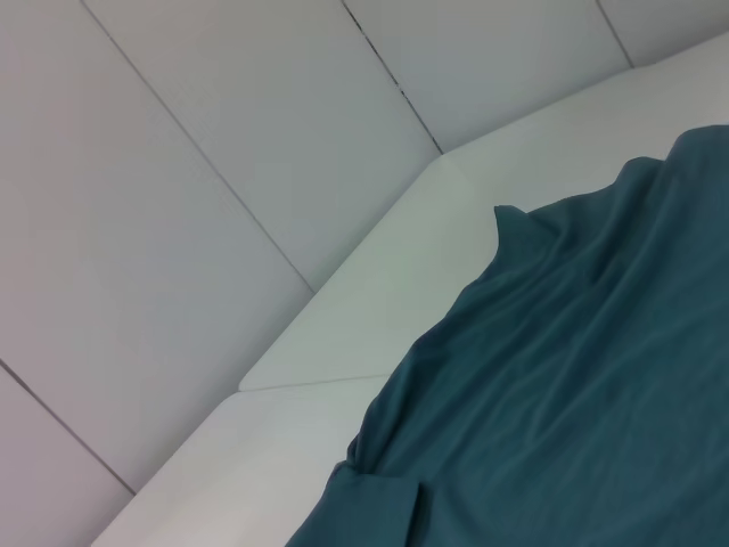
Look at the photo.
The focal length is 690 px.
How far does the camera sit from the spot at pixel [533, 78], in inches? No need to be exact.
It's 41 inches away.

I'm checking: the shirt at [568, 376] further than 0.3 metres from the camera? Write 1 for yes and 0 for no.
1

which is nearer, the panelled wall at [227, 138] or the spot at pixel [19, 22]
The spot at pixel [19, 22] is closer to the camera.

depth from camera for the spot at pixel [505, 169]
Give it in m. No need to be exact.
Estimated at 0.96 metres.

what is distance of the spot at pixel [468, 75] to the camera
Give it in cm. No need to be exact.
Roughly 111 centimetres from the viewpoint.

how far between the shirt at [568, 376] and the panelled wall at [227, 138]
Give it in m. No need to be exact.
Close to 0.70 metres.

